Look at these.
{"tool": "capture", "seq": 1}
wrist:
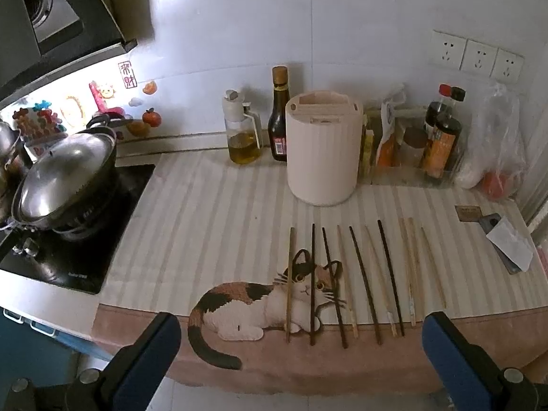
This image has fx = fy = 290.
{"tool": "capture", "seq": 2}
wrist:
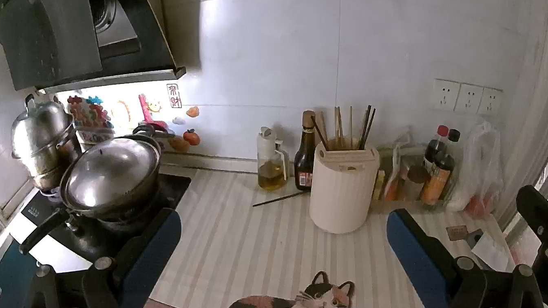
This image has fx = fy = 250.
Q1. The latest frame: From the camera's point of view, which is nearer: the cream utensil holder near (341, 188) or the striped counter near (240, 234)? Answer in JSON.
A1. {"result": "cream utensil holder"}

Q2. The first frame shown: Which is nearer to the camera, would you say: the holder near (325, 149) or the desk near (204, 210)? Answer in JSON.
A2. {"result": "holder"}

